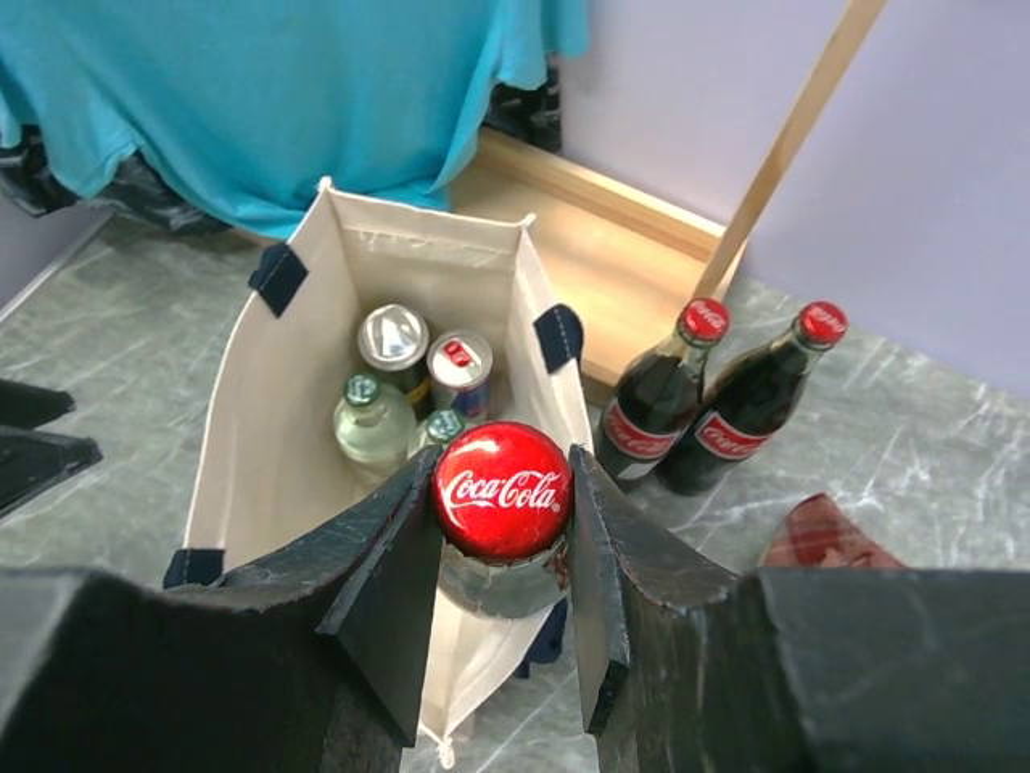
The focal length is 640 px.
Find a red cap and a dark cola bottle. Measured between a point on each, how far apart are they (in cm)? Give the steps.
Red cap: pixel (502, 483), depth ≈ 12.1 cm
Dark cola bottle: pixel (752, 398), depth ≈ 43.7 cm
Difference in the image plane ≈ 16.0 cm
Depth difference = 43.7 - 12.1 = 31.6 cm
Straight-line distance = √(difference in the image plane² + depth difference²) = √(16.0² + 31.6²) = 35.4 cm
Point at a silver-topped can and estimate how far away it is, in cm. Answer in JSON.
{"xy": [395, 334], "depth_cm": 49.6}
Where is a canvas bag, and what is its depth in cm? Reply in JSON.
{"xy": [362, 253], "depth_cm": 45.6}
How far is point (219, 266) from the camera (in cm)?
68.6
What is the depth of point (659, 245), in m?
0.733
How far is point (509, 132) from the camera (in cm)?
72.7
